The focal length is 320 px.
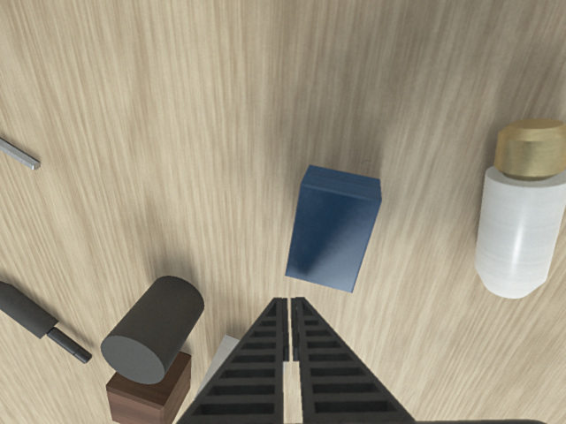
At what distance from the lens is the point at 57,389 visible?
0.247 meters

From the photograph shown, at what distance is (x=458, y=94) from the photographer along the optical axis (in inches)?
3.66

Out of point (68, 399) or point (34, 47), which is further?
point (68, 399)

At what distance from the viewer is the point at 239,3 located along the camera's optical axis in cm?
9.5

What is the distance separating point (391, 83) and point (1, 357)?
323mm

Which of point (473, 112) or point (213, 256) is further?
point (213, 256)

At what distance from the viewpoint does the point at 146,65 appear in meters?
0.110

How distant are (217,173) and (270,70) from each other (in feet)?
0.141

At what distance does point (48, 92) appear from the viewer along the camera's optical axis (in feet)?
0.408

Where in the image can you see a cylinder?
(154, 330)

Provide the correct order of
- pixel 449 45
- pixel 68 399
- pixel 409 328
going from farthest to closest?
pixel 68 399
pixel 409 328
pixel 449 45

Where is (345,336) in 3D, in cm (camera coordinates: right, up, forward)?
(2.9, -5.8, 14.9)

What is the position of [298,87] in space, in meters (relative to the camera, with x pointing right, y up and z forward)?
(0.005, 0.040, 0.102)

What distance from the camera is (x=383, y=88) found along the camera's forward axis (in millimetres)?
97

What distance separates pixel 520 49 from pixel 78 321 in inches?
9.59

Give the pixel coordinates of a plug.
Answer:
(522, 207)

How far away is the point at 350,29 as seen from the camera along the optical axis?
92 mm

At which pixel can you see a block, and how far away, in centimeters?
[332,227], 10.2 centimeters

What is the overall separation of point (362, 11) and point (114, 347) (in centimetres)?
14.9

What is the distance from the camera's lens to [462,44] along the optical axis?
0.286ft
